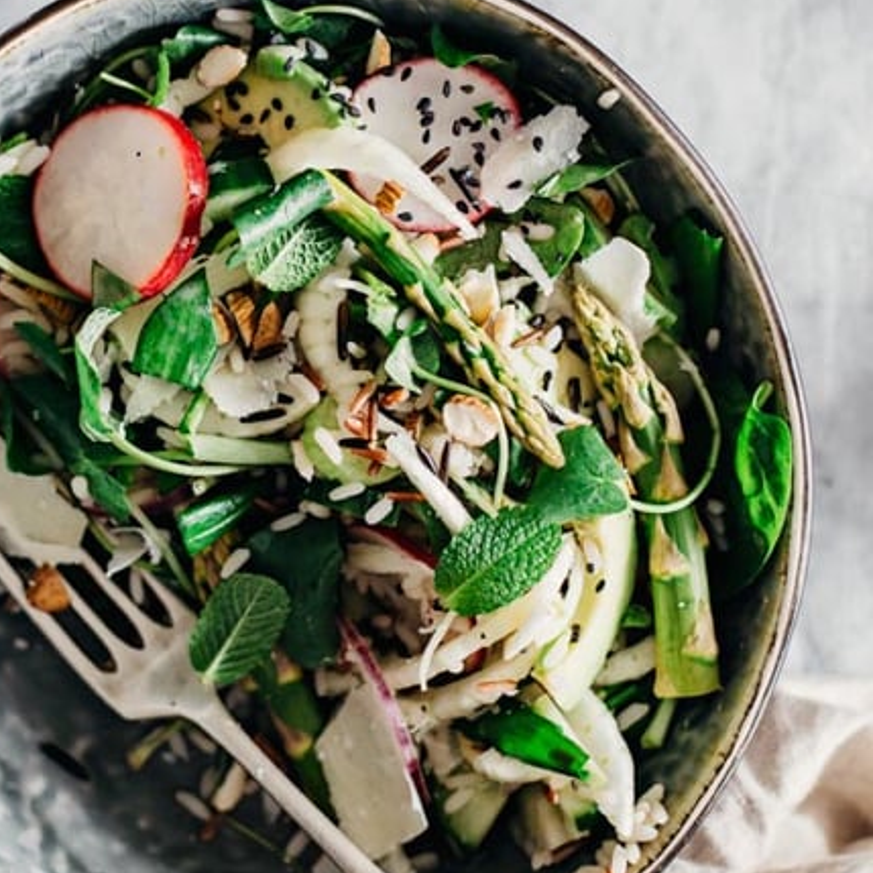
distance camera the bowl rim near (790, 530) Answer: The range from the camera to the bowl rim near (790, 530) is 540 millimeters.
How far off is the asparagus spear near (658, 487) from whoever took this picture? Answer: The depth of the asparagus spear near (658, 487) is 555 millimeters.
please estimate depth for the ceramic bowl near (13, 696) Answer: The distance between the lens and the ceramic bowl near (13, 696) is 593 millimeters.
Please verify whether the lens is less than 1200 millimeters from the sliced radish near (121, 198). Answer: Yes
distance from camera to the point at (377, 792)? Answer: The depth of the point at (377, 792) is 565 millimeters.
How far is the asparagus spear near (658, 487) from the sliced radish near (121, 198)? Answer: The asparagus spear near (658, 487) and the sliced radish near (121, 198) are 125 millimeters apart.
